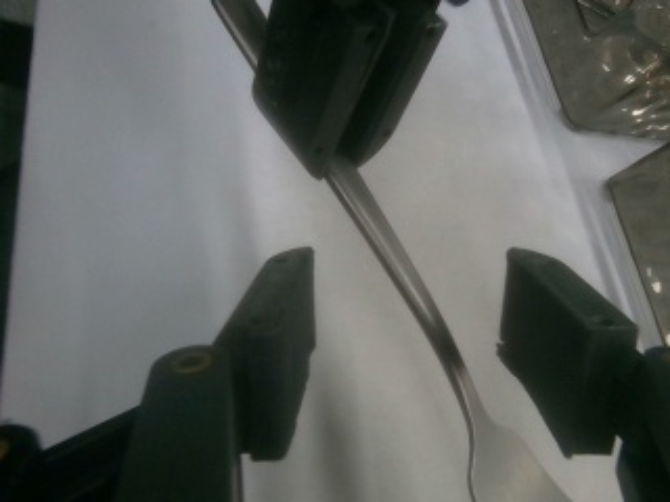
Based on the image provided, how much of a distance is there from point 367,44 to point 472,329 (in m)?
0.125

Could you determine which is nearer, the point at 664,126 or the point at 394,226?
the point at 394,226

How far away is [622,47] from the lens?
0.210m

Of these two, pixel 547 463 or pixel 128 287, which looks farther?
pixel 547 463

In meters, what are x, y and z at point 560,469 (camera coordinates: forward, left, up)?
(0.165, -0.085, -0.083)

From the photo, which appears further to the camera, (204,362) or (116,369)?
(116,369)

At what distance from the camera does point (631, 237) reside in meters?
0.220

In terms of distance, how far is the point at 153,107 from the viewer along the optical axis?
16.2 cm

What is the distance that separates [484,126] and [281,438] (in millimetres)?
198

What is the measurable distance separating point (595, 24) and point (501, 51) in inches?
1.88

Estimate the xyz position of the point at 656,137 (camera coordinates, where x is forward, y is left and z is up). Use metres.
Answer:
(0.263, -0.196, 0.070)

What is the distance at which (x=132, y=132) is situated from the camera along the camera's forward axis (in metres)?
0.156

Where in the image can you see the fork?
[400,277]

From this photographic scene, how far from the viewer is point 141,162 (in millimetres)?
154

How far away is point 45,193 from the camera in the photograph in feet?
0.460

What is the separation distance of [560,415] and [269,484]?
0.296 feet

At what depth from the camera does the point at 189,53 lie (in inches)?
6.91

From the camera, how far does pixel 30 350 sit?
125 millimetres
